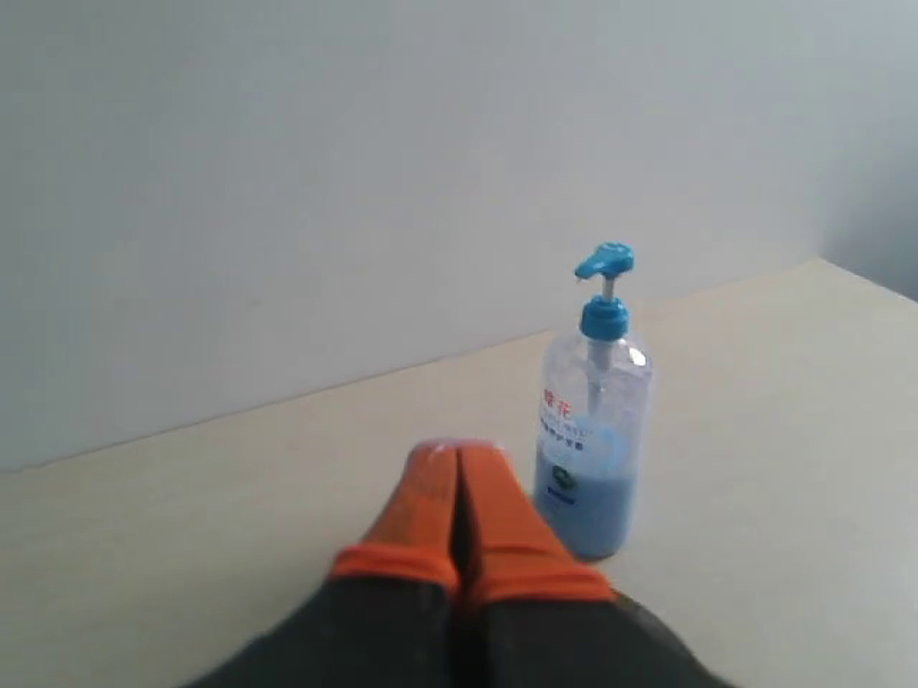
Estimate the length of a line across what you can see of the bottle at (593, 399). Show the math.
Real size: about 7.7 cm
Edges: (542, 395), (647, 405)
Size in pixels = sqrt((647 - 542)^2 + (405 - 395)^2) = 105 px
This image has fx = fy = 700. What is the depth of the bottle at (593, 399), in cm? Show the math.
Depth = focal length * real size / size in pixels = 700 * 7.7 / 105 = 51.3 cm
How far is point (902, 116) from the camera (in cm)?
100.2
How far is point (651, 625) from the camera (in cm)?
52.5
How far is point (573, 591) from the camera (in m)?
0.076
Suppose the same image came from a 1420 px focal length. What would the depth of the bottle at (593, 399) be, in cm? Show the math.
Depth = focal length * real size / size in pixels = 1420 * 7.7 / 105 = 104.1 cm
